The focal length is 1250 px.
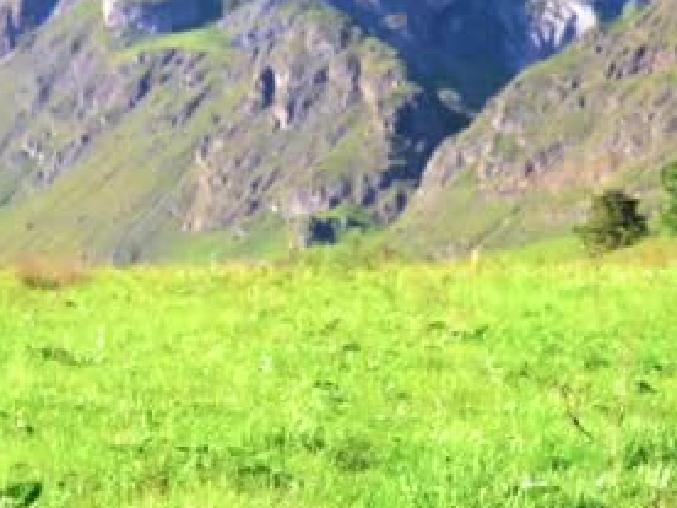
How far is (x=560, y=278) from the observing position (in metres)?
26.6

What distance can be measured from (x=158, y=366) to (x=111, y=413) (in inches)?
127

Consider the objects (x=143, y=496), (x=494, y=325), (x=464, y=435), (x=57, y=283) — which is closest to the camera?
(x=143, y=496)

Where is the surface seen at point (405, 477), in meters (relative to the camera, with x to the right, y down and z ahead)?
(0.53, 1.76, 9.86)

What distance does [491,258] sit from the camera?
108 feet

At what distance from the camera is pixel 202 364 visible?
1637 cm

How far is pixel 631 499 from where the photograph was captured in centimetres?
924

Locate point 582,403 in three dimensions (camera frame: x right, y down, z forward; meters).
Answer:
(2.56, 1.58, 13.27)

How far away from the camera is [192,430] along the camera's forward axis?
1213 centimetres

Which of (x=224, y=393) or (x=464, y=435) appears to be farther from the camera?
(x=224, y=393)

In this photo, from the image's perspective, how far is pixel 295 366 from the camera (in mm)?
16450

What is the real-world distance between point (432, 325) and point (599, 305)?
3.95 metres

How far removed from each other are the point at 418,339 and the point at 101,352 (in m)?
4.71

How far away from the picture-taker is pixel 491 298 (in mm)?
23761

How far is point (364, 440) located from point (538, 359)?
18.1 feet

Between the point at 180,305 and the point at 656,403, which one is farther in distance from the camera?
the point at 180,305

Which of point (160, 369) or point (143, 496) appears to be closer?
point (143, 496)

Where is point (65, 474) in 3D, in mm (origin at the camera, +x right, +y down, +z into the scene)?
(-2274, 1837, 10316)

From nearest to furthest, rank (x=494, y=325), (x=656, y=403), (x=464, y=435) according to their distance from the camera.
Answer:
(x=464, y=435)
(x=656, y=403)
(x=494, y=325)

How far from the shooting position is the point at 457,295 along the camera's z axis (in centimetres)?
2452

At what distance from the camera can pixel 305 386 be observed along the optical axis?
14.7 metres

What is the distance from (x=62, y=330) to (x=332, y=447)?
10.4 m

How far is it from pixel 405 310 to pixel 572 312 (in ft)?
9.63
